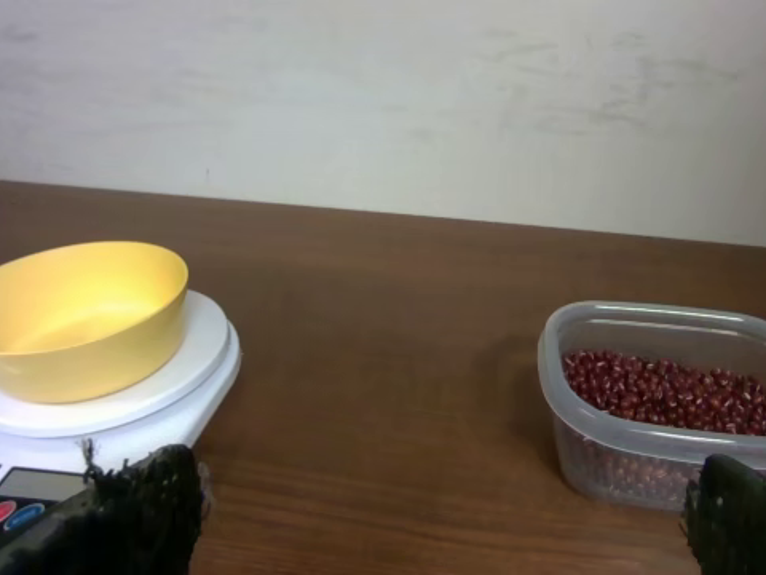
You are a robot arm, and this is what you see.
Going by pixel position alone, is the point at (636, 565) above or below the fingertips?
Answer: below
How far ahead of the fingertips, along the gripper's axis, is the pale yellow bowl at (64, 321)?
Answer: 21.9 centimeters
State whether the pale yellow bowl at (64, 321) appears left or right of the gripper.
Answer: left
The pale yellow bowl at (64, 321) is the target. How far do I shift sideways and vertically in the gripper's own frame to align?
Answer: left: 25.2 centimeters and down: 8.8 centimeters
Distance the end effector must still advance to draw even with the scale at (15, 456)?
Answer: 13.3 centimeters
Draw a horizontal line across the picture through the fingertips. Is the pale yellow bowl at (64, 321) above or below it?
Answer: above
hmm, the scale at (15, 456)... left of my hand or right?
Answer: left
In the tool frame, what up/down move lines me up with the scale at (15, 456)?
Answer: down: 12.0 centimeters
